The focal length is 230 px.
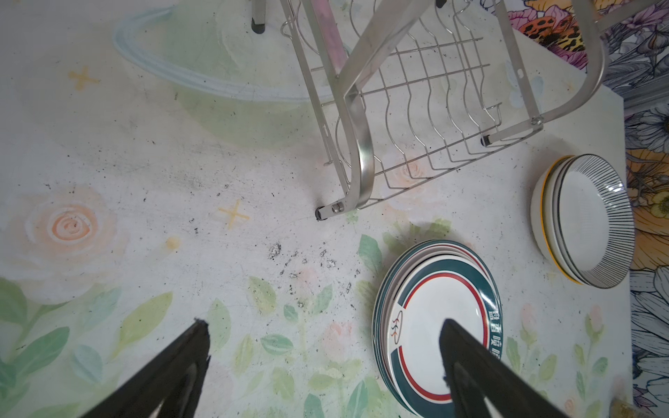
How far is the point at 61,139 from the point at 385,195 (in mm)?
346

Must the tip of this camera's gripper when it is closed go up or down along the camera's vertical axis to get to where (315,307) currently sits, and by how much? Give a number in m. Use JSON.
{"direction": "down", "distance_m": 0.065}

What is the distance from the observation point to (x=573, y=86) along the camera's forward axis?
1.619 feet

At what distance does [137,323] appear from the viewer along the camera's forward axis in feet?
0.728

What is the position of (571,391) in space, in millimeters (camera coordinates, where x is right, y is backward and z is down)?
(418, -400, 303)

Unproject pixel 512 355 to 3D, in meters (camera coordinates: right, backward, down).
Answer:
(0.291, -0.366, 0.225)

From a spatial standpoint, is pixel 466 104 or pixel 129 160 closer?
pixel 129 160

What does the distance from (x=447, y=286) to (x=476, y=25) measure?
425 millimetres

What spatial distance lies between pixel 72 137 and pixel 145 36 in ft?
0.394

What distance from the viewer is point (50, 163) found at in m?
0.213

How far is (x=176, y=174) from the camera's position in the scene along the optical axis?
0.244m

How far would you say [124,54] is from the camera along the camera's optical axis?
0.241 metres

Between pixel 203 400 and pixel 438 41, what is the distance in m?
0.547

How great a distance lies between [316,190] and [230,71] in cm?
16.2

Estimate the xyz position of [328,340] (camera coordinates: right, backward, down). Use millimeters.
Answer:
(3, -278, 154)

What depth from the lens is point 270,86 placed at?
0.936ft

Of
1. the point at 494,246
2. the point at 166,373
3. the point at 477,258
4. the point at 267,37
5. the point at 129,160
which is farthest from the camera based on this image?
the point at 494,246

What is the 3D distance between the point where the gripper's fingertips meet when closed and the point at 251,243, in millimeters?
186

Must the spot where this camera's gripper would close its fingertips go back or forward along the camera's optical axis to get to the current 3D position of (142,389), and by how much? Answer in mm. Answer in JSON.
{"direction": "back", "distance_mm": 33}

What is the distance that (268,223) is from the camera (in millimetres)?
268

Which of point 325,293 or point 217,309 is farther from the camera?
point 325,293

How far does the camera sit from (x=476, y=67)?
15.79 inches

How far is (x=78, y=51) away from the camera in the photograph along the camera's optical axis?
22.8 cm

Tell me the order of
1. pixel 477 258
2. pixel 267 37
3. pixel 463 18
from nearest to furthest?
pixel 267 37 → pixel 477 258 → pixel 463 18

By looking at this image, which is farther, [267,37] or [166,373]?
[267,37]

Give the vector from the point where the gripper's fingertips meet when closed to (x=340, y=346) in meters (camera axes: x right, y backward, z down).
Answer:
(0.018, -0.188, 0.112)

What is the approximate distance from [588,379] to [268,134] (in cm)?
66.2
